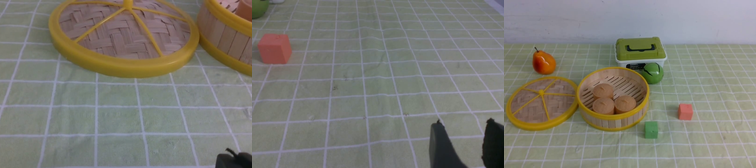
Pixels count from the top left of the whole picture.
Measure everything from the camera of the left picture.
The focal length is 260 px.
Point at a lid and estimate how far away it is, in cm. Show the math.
Location: (123, 38)
Endpoints: (52, 39), (199, 39)
Span in the image = 199 - 52 = 147 px
Actual span ~ 19.1 cm
Depth = focal length * actual span / span in the image = 260 * 19.1 / 147 = 33.8 cm
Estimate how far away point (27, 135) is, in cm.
24.0
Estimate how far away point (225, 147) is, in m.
0.250
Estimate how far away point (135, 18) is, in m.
0.337
